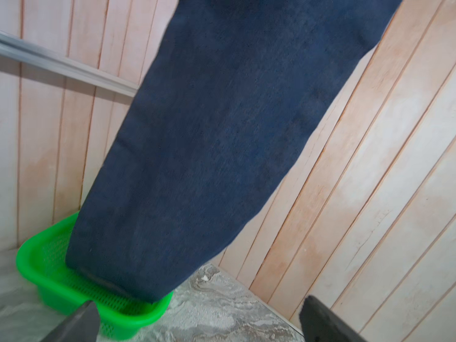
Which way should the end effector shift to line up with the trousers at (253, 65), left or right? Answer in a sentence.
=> The trousers at (253, 65) lies to the gripper's right.
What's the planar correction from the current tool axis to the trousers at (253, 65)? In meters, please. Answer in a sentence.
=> The alignment correction needed for the trousers at (253, 65) in the gripper's own frame is 0.047 meters right and 0.097 meters up.
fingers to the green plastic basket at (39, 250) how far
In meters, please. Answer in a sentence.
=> The distance separating the green plastic basket at (39, 250) from the fingertips is 0.392 meters.
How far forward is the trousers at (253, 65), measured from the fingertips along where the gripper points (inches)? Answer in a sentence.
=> Ignoring sideways offset, the trousers at (253, 65) is ahead of the fingertips along the gripper's axis by 5.2 inches.
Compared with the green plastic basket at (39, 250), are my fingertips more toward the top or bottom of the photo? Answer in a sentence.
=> The fingertips are nearer the bottom of the photo than the green plastic basket at (39, 250).
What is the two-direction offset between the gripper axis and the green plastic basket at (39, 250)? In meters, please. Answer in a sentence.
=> In the gripper's own frame, pointing the fingers straight at the green plastic basket at (39, 250) calls for a shift of 0.276 meters left and 0.164 meters down.
